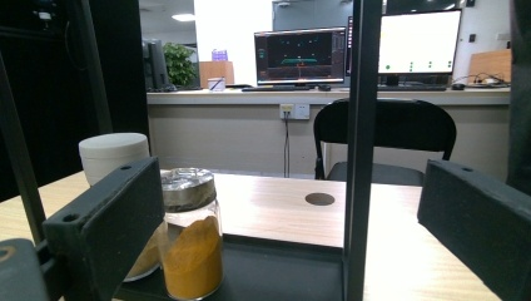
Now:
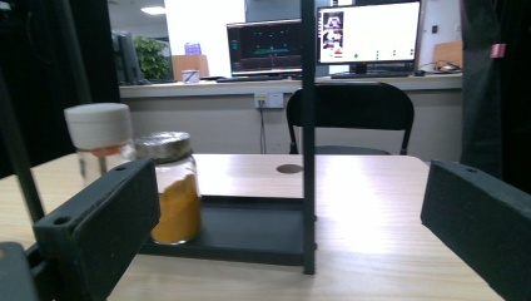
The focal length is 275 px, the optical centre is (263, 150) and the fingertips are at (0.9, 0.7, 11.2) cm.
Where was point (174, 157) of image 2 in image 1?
[195, 204]
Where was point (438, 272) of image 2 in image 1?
out of view
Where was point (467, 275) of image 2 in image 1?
out of view
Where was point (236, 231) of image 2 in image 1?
[258, 284]
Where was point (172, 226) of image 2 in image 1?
[189, 281]
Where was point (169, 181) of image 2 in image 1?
[189, 221]
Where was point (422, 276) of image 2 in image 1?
out of view
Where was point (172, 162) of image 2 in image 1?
[192, 210]
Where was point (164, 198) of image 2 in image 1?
[182, 243]
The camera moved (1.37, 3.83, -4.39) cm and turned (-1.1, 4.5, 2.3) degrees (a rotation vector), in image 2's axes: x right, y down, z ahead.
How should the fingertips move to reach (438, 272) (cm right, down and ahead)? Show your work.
Match in image 1: out of view, so can't triangulate
Estimated depth ≈ 26.2 cm
Right of the camera ≈ 16.9 cm
Down from the camera ≈ 11.7 cm
From the fingertips = (right, down, depth) - fingertips = (16.9, 11.7, 26.2) - (0.9, 0.7, 11.2) = (16.0, 11.0, 15.0) cm
Is that point where the fingertips would close? no
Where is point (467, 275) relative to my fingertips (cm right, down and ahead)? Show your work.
Match in image 1: out of view, so can't triangulate
Estimated depth ≈ 25.6 cm
Right of the camera ≈ 19.2 cm
Down from the camera ≈ 11.7 cm
From the fingertips = (right, down, depth) - fingertips = (19.2, 11.7, 25.6) - (0.9, 0.7, 11.2) = (18.3, 11.0, 14.4) cm
Is that point where the fingertips would close? no
